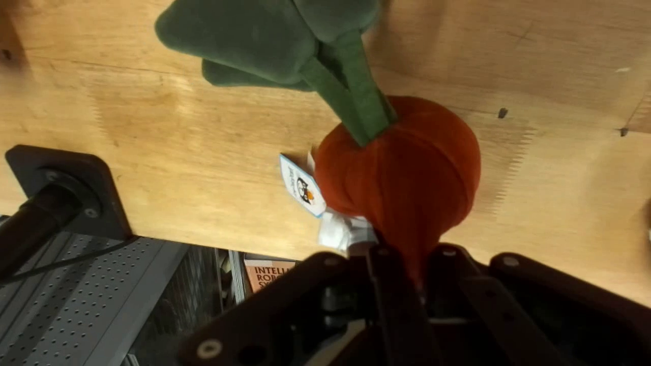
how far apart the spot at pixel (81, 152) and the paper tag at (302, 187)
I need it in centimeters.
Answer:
17
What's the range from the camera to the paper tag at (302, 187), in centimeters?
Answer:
25
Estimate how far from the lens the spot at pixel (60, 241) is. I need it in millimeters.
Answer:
869
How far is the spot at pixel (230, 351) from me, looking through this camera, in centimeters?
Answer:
8
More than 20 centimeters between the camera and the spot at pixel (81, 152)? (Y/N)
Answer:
Y
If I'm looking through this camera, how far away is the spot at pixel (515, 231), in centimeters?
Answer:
26
